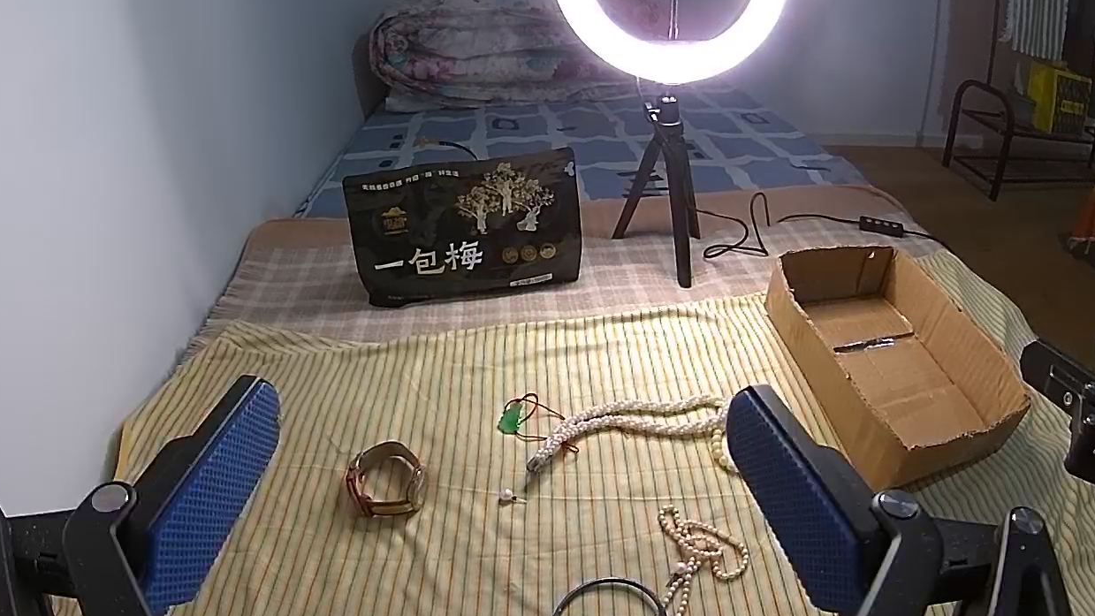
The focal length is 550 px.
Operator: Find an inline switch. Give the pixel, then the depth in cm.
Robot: (881, 224), 62.5 cm
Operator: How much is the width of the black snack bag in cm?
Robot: Probably around 14.3 cm.
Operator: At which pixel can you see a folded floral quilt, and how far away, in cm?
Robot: (470, 44), 124.1 cm
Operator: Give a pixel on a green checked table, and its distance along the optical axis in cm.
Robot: I can't spot any green checked table.
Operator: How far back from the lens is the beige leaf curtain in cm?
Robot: I can't answer that: there isn't a beige leaf curtain in the photo.
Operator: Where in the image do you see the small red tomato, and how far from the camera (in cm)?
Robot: I don't see a small red tomato.
